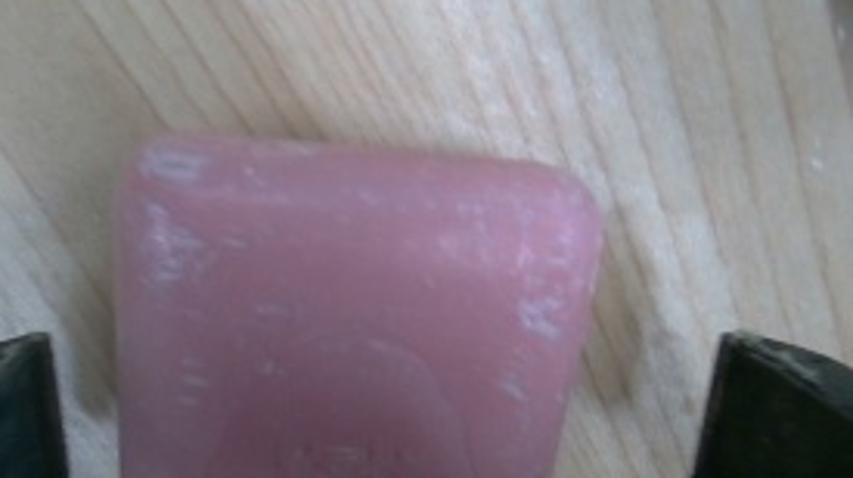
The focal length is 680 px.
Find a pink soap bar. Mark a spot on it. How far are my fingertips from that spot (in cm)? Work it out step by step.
Where the fingertips would meet: pixel (396, 377), depth ~ 11.2 cm
Pink soap bar: pixel (355, 284), depth ~ 6.4 cm
Forward = object depth - fingertip depth = 6.4 - 11.2 = -4.8 cm
Right of the fingertips ~ -0.8 cm
Down from the fingertips ~ -1.2 cm
Total distance = sqrt(forward**2 + right**2 + down**2) = sqrt((-4.8)**2 + (-0.8)**2 + (-1.2)**2) = 5.0 cm
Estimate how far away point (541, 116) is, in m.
0.092
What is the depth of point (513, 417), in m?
0.068
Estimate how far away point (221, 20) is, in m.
0.087
